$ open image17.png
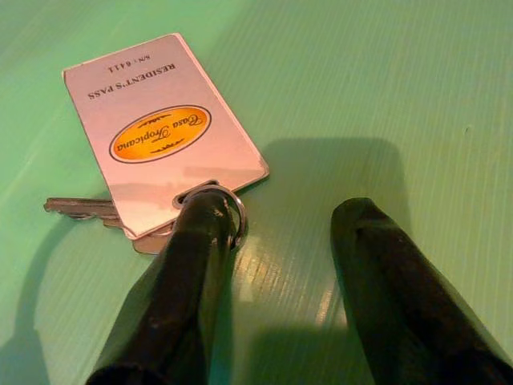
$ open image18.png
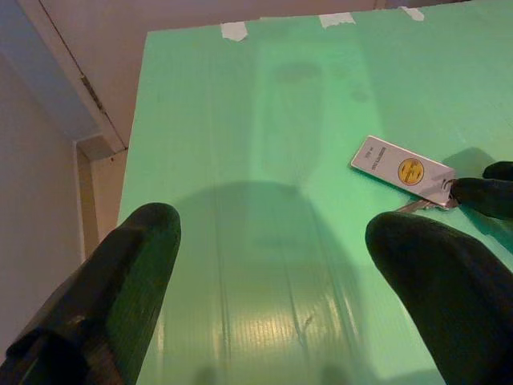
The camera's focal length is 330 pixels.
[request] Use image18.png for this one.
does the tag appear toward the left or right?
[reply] Right
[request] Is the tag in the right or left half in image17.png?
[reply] Left
